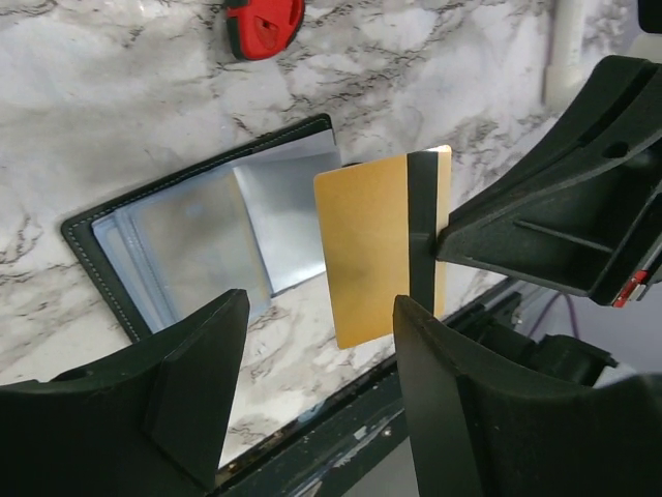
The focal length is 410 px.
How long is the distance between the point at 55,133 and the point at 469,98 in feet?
1.023

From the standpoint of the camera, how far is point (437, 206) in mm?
161

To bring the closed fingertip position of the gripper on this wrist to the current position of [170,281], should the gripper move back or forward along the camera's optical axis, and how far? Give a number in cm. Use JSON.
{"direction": "forward", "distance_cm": 6.2}

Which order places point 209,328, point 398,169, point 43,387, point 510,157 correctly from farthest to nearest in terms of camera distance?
point 510,157 > point 398,169 > point 209,328 > point 43,387

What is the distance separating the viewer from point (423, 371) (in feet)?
0.316

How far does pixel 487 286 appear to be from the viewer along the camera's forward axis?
514 mm

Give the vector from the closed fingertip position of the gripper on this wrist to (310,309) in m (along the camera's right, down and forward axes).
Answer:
(-0.011, 0.024, 0.160)

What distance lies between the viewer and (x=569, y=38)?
40.1cm

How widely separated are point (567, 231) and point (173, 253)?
186 millimetres

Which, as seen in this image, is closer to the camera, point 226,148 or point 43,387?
point 43,387

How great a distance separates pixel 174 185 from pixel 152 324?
75mm

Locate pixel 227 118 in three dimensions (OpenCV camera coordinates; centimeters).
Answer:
(-5.7, -7.2, 21.7)

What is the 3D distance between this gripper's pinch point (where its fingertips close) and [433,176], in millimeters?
66

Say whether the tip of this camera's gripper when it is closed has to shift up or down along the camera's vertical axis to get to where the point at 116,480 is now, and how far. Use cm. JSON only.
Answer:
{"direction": "down", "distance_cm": 1.9}

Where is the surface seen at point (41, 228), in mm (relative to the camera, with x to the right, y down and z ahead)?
(-129, -11, 177)

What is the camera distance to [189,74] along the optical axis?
0.644 feet

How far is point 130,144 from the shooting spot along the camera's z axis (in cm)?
19.0

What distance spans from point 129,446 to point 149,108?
0.168 meters

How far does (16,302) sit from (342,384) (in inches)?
10.38

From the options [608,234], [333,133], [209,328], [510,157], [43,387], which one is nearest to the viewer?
[43,387]

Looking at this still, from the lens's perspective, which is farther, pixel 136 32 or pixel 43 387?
pixel 136 32

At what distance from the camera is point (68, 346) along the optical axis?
201 millimetres

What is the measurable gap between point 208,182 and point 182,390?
0.143 meters

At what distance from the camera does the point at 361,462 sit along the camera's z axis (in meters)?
0.442

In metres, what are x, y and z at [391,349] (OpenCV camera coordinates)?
(0.058, 0.097, 0.409)

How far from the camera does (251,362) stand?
28.8 cm

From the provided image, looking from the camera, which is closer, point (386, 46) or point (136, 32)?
point (136, 32)
